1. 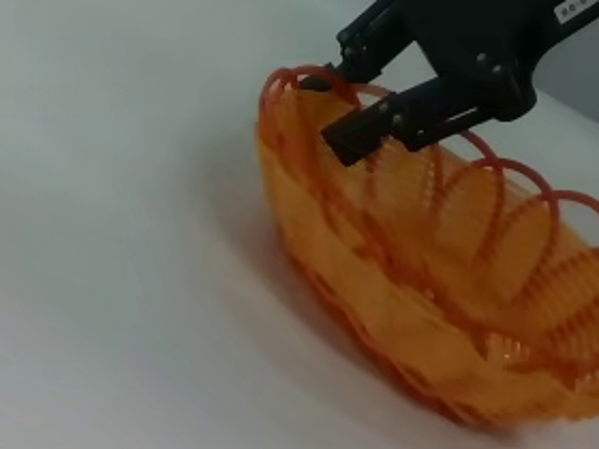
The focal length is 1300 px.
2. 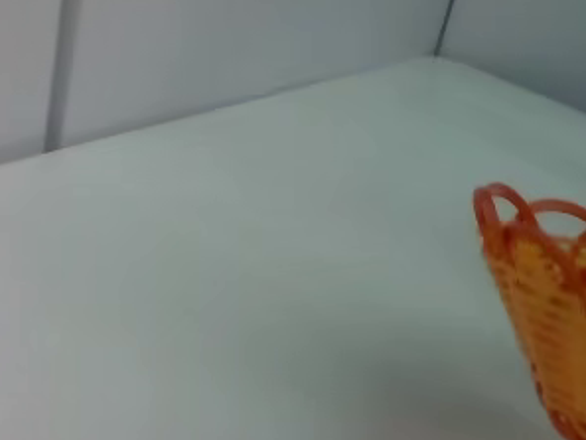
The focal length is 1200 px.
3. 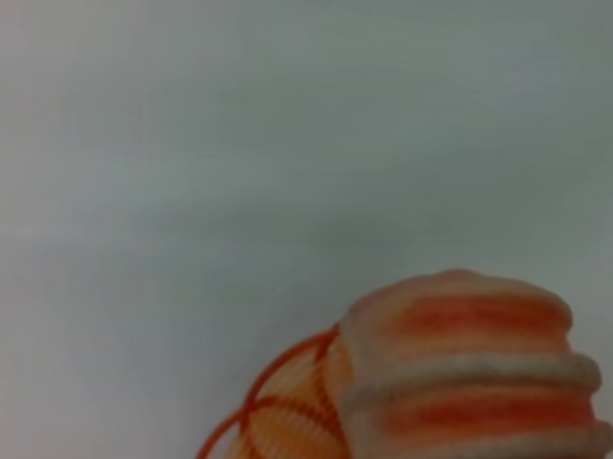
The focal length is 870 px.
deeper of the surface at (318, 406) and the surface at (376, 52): the surface at (376, 52)
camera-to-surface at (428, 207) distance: 35.5 centimeters
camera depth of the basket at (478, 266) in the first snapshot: 52.5 centimeters
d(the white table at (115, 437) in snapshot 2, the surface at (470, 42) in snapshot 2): 57.4 centimeters
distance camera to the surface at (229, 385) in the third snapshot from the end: 39.3 centimeters
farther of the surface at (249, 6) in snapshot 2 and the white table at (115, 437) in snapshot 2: the surface at (249, 6) in snapshot 2
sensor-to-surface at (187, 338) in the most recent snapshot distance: 35.2 centimeters
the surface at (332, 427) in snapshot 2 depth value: 41.3 centimeters
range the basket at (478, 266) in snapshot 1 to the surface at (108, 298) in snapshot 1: 17.9 centimeters
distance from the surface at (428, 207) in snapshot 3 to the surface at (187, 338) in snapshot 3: 11.1 centimeters
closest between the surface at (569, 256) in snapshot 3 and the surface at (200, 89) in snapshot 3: the surface at (569, 256) in snapshot 3
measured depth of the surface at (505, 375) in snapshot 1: 40.5 centimeters
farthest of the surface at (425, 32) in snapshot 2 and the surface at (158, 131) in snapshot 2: the surface at (425, 32) in snapshot 2
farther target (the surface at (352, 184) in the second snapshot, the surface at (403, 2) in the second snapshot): the surface at (403, 2) in the second snapshot
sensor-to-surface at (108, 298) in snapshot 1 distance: 40.2 centimeters
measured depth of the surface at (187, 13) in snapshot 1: 65.4 centimeters
